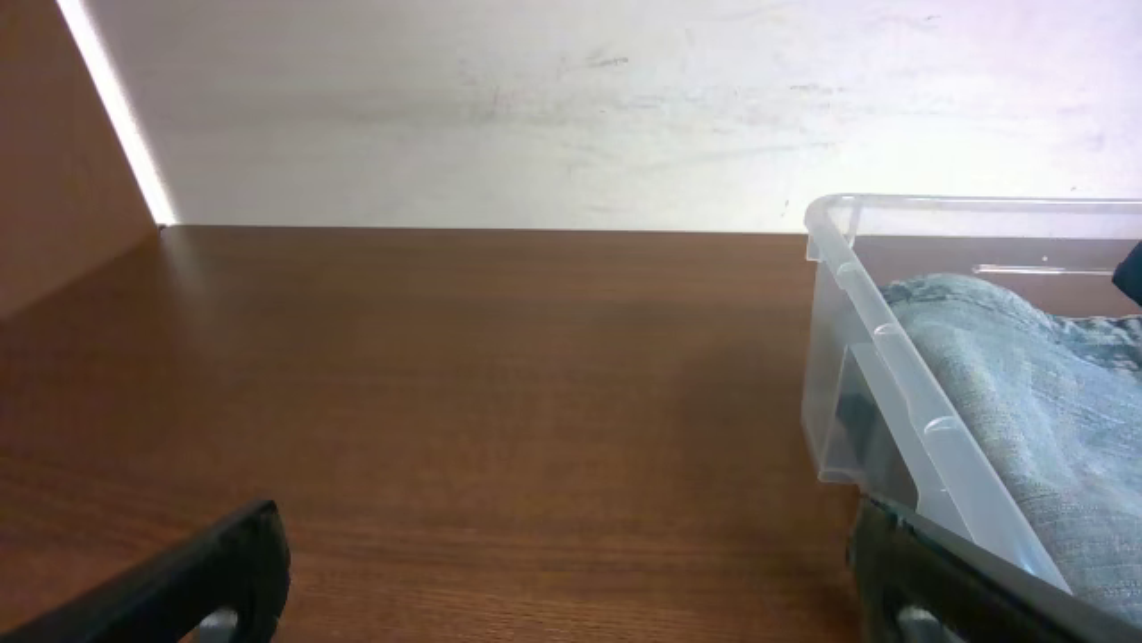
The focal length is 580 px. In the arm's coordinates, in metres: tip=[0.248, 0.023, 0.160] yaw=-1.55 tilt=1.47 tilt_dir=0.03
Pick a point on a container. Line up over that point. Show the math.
Container: pixel (1057, 274)
Where the gripper would land: below the picture
Offset right in the picture ≈ 0.272 m
Offset up in the picture ≈ 0.230 m
Picture right, in the arm's axes = (cos(yaw), sin(yaw)) = (cos(-1.55), sin(-1.55)) = (0.021, -1.000)
Picture up, in the arm's axes = (-sin(yaw), cos(yaw)) = (1.000, 0.021)
Move = offset right × picture right + offset up × picture up = 0.272 × (0.021, -1.000) + 0.230 × (1.000, 0.021) = (0.236, -0.267) m
New position = tip + move = (0.248, 0.023) + (0.236, -0.267) = (0.484, -0.244) m
Distance to move = √(0.236² + (-0.267)²) = 0.356 m
Lined up before moving (within 0.02 m)? 0.356 ≥ 0.02, so no
